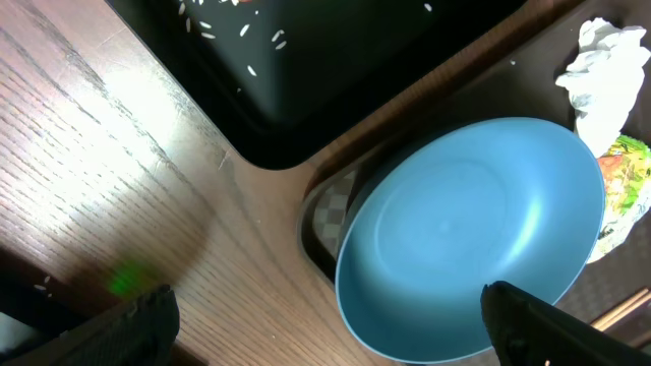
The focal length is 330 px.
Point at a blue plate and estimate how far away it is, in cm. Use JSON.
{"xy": [480, 215], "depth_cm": 27.0}
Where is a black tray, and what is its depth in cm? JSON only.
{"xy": [364, 46], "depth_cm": 20.0}
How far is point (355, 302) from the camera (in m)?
0.244
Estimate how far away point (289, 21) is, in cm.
18.7
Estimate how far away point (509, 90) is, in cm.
23.4
